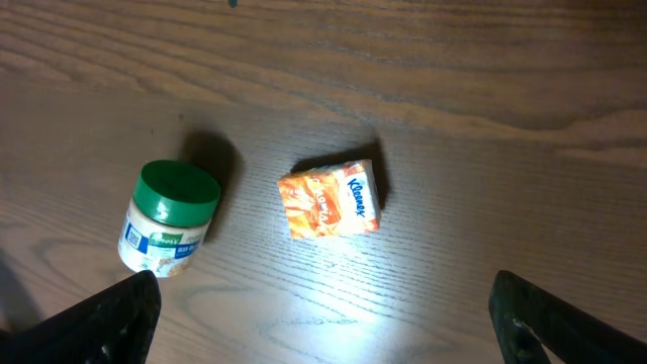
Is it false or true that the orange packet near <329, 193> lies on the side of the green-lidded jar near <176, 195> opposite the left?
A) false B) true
B) true

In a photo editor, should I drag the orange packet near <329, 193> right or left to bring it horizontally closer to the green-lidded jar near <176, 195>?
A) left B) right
A) left

